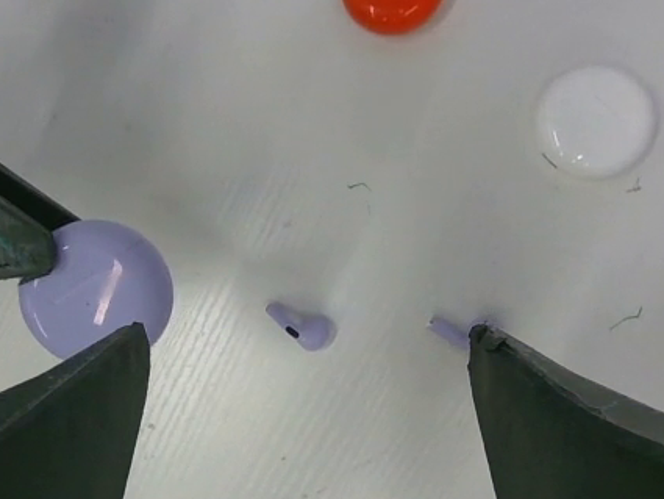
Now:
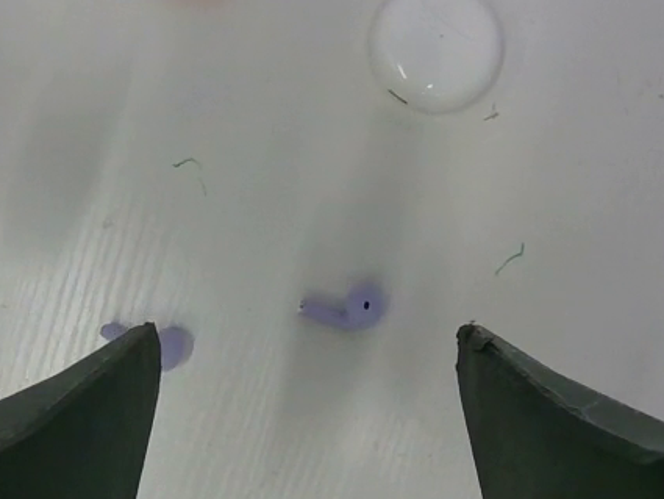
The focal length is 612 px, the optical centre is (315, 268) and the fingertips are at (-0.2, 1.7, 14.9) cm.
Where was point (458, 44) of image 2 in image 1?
[613, 124]
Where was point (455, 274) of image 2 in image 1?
[573, 322]
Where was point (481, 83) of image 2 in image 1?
[629, 160]
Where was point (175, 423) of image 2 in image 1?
[310, 394]
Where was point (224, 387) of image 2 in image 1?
[354, 374]
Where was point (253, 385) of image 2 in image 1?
[378, 378]
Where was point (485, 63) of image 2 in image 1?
[635, 143]
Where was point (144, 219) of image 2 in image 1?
[317, 225]
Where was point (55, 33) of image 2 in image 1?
[276, 66]
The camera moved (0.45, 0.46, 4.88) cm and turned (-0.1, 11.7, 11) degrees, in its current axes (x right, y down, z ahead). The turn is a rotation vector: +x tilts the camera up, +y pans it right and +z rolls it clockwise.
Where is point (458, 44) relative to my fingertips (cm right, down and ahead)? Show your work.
Same point in image 1: (613, 124)
Lens distortion: small
With the camera's turn undone = (613, 124) rotated by (0.1, -11.7, -11) degrees = (442, 94)
Shift in y = 94 - 44 = 50 px
Pixels from centre = 94 - 268 = -174 px
Depth = (focal length * move down - pixels from centre * move ahead) / shift = (612 * 0.46 - (-174) * 4.88) / 50 = (281.52 - (-849.12)) / 50 = 1130.64 / 50 = 22.6 cm
Right of the camera = (x - centre x) * depth / focal length = (458 - 315) * 22.6 / 612 = 5.3 cm
Down from the camera = (y - centre y) * depth / focal length = (44 - 268) * 22.6 / 612 = -8.3 cm
Offset = (right, down, depth) - fingertips = (5.3, -8.3, 22.6) - (-0.2, 1.7, 14.9) = (5.5, -10.0, 7.7) cm
If I closed now, would that point be between the fingertips? no
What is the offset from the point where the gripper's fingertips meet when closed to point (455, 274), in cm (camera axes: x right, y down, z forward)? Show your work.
Same point in image 1: (573, 322)
Lens distortion: small
With the camera's turn undone = (573, 322) rotated by (0.1, -11.7, -11) degrees = (441, 282)
Shift in x = 441 - 455 = -14 px
Pixels from centre = 441 - 315 = 126 px
Depth = (focal length * move right - pixels from centre * move ahead) / shift = (612 * 0.45 - 126 * 4.88) / (-14) = (275.4 - 614.88) / (-14) = -339.48 / (-14) = 24.2 cm
Right of the camera = (x - centre x) * depth / focal length = (455 - 315) * 24.2 / 612 = 5.5 cm
Down from the camera = (y - centre y) * depth / focal length = (274 - 268) * 24.2 / 612 = 0.2 cm
Offset = (right, down, depth) - fingertips = (5.5, 0.2, 24.2) - (-0.2, 1.7, 14.9) = (5.7, -1.5, 9.3) cm
If I closed now, would that point be between the fingertips? no
